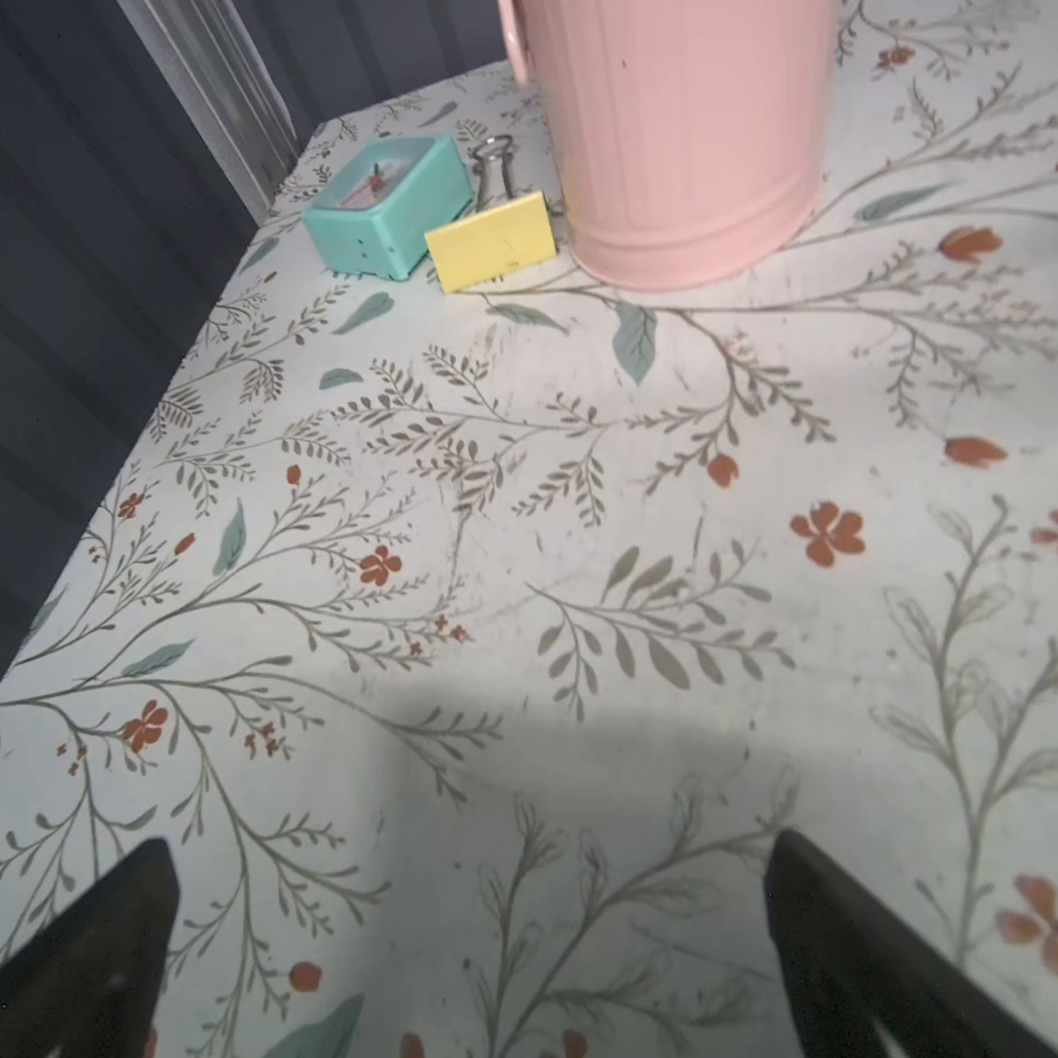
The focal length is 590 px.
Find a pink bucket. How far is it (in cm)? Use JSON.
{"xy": [687, 90], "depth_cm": 16.3}
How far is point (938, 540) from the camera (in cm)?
14.0
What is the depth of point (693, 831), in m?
0.128
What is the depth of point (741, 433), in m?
0.173
